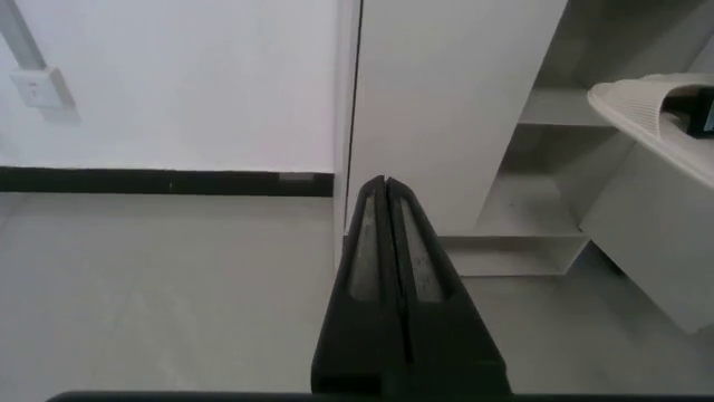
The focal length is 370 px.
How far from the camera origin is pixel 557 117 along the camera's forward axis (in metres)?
0.689

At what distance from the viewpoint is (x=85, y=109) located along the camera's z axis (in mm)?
811

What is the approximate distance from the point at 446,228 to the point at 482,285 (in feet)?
0.756

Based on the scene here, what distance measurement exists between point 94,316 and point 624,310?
1.211 m

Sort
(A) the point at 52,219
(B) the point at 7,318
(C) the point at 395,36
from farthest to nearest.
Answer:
(A) the point at 52,219, (B) the point at 7,318, (C) the point at 395,36

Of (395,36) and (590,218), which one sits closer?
(395,36)

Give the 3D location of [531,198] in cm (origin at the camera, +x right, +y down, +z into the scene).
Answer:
(42.6, -1.7, 86.9)

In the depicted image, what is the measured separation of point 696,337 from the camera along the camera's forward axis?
0.829 meters

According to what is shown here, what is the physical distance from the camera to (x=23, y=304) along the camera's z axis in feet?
2.431

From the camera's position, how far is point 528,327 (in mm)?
821

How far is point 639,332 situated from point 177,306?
1058mm

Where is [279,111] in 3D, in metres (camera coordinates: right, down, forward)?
(-0.181, -0.223, 0.855)

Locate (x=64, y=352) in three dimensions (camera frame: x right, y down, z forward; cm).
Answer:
(-56.2, 28.3, 68.3)

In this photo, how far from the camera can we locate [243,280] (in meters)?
0.824

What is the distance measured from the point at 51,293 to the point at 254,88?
621 mm

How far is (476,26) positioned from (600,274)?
788 mm

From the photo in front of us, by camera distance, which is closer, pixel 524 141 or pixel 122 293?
pixel 122 293

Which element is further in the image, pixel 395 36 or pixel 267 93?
pixel 267 93

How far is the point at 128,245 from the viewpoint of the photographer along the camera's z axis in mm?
858

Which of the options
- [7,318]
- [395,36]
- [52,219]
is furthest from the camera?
[52,219]

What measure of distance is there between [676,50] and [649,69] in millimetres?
52

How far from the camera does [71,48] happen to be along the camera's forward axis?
2.402 ft

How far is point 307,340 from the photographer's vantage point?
0.745m
